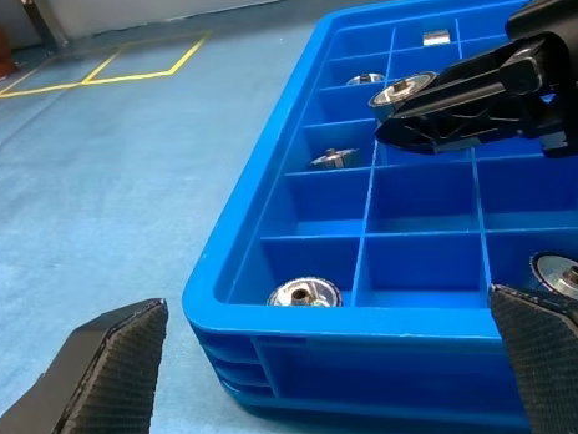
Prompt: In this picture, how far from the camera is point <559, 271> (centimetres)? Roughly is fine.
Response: approx. 21 centimetres

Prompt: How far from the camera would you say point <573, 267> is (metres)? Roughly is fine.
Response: approx. 0.21 metres

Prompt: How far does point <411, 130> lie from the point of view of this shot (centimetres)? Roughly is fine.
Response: approx. 23 centimetres

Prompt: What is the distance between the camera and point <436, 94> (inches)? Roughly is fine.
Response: approx. 9 inches

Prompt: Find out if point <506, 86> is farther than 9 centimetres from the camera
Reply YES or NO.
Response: YES

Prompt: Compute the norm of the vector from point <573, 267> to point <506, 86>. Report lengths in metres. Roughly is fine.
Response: approx. 0.08 metres

